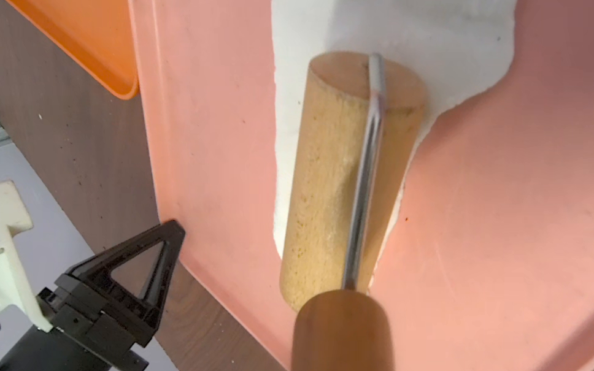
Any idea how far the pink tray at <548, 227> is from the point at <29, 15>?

About 0.418 m, straight-line.

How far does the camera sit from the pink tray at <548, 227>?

Its depth is about 0.139 m.

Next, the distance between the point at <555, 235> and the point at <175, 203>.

0.258 m or so.

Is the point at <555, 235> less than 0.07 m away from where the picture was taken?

No.

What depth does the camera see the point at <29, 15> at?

That's 0.378 m.

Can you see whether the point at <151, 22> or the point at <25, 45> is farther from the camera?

The point at <25, 45>, it's more distant.

